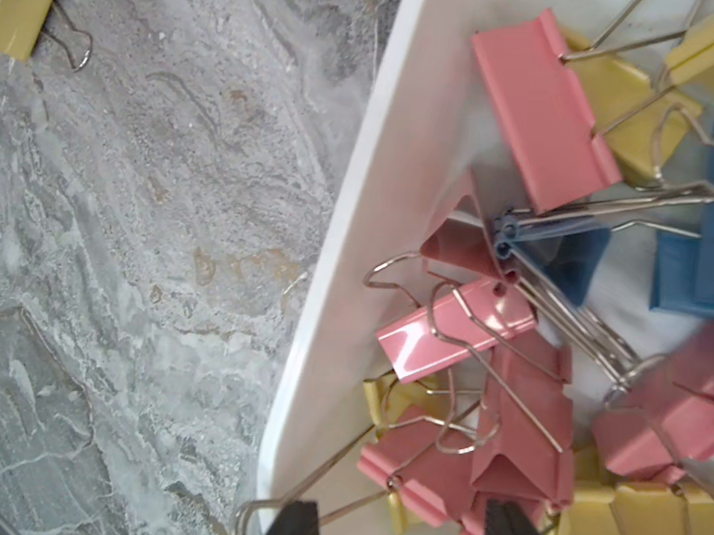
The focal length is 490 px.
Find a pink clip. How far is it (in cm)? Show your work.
Position in the image: (543, 108)
Edge pixels: (508, 26), (580, 197)
Apparent size = sqrt((580 - 508)^2 + (197 - 26)^2) = 186 px
Actual size ≈ 4.9 cm
Depth = focal length * actual size / apparent size = 490 * 4.9 / 186 = 12.9 cm
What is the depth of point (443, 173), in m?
0.162
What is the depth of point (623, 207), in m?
0.136
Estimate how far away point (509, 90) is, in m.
0.137
